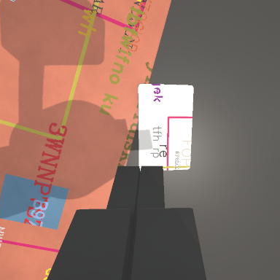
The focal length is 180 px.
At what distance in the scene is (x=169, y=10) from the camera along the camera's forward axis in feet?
0.512

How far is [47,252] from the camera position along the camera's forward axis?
0.192 metres

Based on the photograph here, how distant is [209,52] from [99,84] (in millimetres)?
109

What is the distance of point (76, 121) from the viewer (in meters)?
0.171

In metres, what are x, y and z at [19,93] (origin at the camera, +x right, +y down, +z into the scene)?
(-0.105, -0.041, 0.165)

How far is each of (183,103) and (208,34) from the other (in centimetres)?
6.8

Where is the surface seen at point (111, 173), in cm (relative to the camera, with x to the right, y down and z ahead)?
(-2.8, 3.3, 18.0)

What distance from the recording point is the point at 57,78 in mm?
164

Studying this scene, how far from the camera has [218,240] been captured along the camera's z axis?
0.651 ft

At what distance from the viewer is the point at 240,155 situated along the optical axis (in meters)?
0.182

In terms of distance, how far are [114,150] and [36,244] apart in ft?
0.413

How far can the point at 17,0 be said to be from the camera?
0.502 feet

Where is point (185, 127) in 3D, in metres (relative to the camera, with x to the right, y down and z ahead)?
(0.046, -0.013, 0.174)

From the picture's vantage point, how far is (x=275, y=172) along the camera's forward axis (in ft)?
0.613

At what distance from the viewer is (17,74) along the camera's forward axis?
16.2 cm

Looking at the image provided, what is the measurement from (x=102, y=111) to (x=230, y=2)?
0.158 meters
